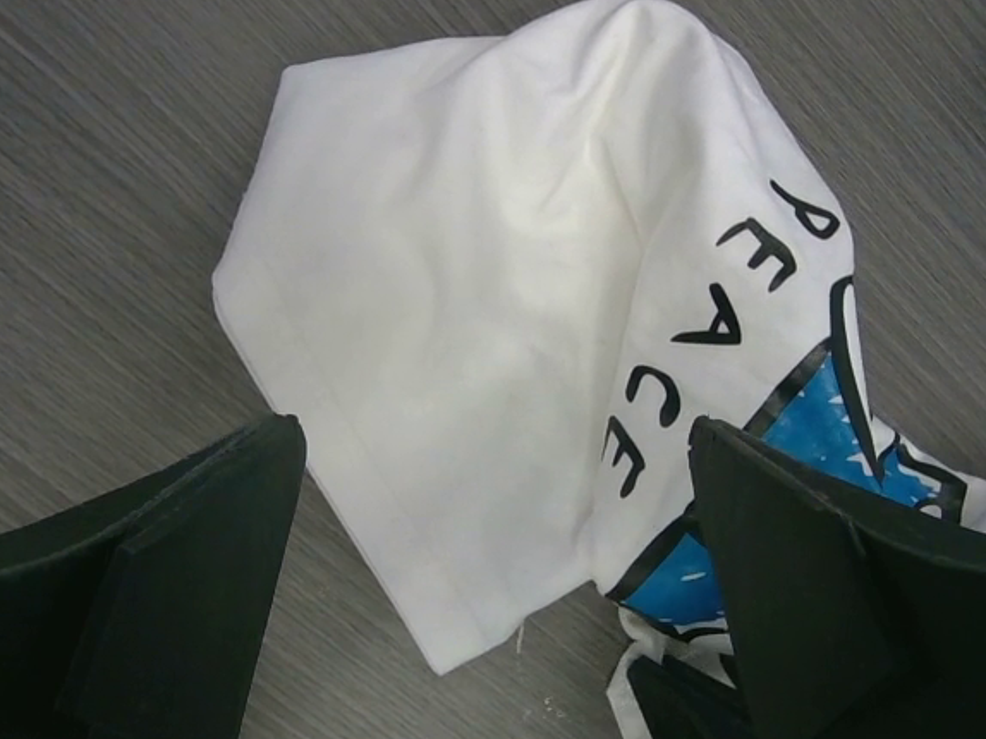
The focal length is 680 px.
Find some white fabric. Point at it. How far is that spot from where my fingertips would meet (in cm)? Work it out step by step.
Where the fingertips would meet: pixel (494, 439), depth ~ 14.9 cm
White fabric: pixel (486, 224), depth ~ 25.4 cm
Ahead = object depth - fingertip depth = 25.4 - 14.9 = 10.5 cm
Right of the fingertips ~ -0.5 cm
Down from the fingertips ~ -6.8 cm
Distance = sqrt(ahead**2 + right**2 + down**2) = sqrt(10.5**2 + (-0.5)**2 + (-6.8)**2) = 12.5 cm
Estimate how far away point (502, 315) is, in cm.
25.7
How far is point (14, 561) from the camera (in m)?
0.07
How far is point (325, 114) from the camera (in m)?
0.24
